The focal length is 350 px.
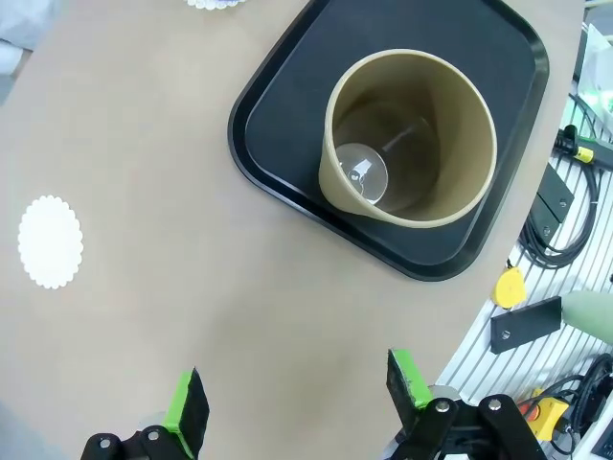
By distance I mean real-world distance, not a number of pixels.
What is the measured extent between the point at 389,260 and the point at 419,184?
72 millimetres

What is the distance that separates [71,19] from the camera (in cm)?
26.5

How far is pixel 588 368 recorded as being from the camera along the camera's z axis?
49.6 cm

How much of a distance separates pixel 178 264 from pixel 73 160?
0.149 m

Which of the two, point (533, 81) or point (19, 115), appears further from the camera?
point (533, 81)

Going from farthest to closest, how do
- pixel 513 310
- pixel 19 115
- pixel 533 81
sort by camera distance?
pixel 513 310 → pixel 533 81 → pixel 19 115

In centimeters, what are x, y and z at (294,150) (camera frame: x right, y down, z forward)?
(-0.5, -7.3, 29.0)

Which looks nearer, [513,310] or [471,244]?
[471,244]

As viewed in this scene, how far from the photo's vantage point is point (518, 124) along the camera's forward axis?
304 millimetres

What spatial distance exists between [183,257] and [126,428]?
0.204 m

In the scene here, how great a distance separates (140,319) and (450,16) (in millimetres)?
436

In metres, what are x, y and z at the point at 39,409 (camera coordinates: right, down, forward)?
(-0.309, 0.204, 0.291)

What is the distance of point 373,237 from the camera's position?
11.70 inches

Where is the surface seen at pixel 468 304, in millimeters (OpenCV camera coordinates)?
(167, 66, 313)

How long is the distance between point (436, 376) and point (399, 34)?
13.44 inches

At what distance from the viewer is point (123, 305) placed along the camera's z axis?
292 millimetres

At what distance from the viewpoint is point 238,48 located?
0.930 ft

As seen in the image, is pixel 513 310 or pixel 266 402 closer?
pixel 266 402

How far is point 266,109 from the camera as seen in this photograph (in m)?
0.286

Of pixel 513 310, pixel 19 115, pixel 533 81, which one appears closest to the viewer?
pixel 19 115

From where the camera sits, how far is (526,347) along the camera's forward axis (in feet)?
1.579

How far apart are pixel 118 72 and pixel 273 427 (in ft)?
1.245

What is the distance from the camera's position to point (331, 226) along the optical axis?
290mm
